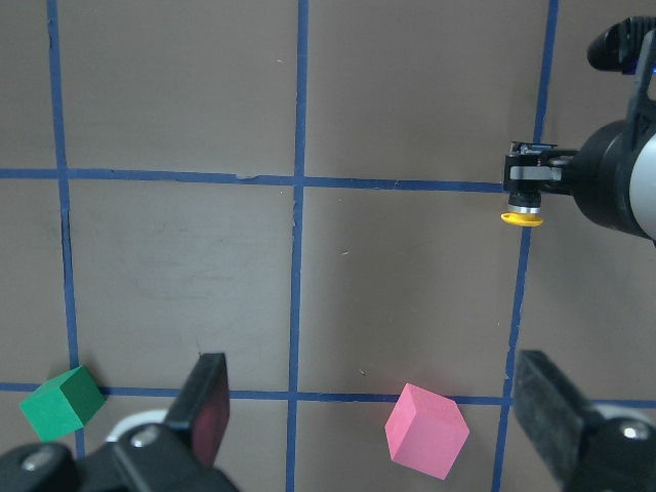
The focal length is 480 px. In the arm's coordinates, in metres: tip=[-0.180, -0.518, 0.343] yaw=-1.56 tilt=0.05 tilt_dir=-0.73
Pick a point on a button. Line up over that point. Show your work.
Button: at (523, 215)
Going straight down, the gripper lands at: (343, 226)
Offset right in the image ≈ 0.160 m
Offset up in the image ≈ 0.014 m
Image right, in the arm's axes = (cos(yaw), sin(yaw)) = (cos(-1.56), sin(-1.56)) = (0.011, -1.000)
Image up, in the arm's axes = (-sin(yaw), cos(yaw)) = (1.000, 0.011)
Move = offset right · image right + offset up · image up = 0.160 · (0.011, -1.000) + 0.014 · (1.000, 0.011) = (0.016, -0.160) m
Goal = tip + move = (-0.180, -0.518) + (0.016, -0.160) = (-0.164, -0.678) m
Distance to move = √(0.016² + (-0.160)²) = 0.161 m
Lined up to begin with (within 0.02 m)? 0.161 ≥ 0.02, so no
